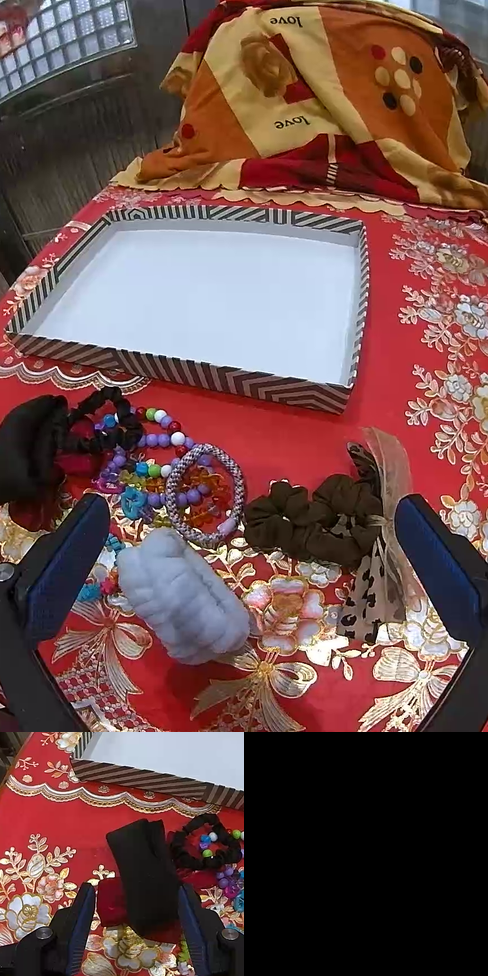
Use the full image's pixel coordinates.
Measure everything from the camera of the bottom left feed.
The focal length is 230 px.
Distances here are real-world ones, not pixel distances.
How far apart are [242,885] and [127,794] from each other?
0.153 m

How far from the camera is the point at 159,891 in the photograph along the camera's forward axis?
157 millimetres

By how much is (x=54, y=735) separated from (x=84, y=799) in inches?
4.91

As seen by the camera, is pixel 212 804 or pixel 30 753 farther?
pixel 30 753

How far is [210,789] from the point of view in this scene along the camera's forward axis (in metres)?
0.211

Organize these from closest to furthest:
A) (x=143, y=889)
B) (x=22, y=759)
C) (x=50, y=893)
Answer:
(x=143, y=889) < (x=50, y=893) < (x=22, y=759)

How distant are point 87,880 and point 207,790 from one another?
14.8 cm

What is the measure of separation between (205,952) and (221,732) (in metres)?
0.307

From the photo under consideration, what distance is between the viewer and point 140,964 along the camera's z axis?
190 millimetres

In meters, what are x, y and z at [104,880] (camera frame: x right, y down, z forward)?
(-0.017, 0.025, 0.211)

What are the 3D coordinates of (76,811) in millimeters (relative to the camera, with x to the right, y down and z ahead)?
(-50, -46, 247)

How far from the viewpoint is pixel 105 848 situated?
230 mm

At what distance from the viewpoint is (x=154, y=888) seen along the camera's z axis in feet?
0.521

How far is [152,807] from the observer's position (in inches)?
9.53

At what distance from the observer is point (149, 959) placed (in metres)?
0.191

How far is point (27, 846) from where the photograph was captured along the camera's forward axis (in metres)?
0.237

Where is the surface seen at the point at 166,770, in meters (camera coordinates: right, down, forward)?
(0.051, -0.097, 0.255)

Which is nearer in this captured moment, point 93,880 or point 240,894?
point 240,894

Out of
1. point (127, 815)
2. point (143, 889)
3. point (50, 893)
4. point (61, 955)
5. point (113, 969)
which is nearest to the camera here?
point (61, 955)

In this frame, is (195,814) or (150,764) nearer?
(195,814)

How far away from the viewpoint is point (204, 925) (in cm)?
8.6

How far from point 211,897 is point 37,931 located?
6.67 inches

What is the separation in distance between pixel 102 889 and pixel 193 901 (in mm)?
115
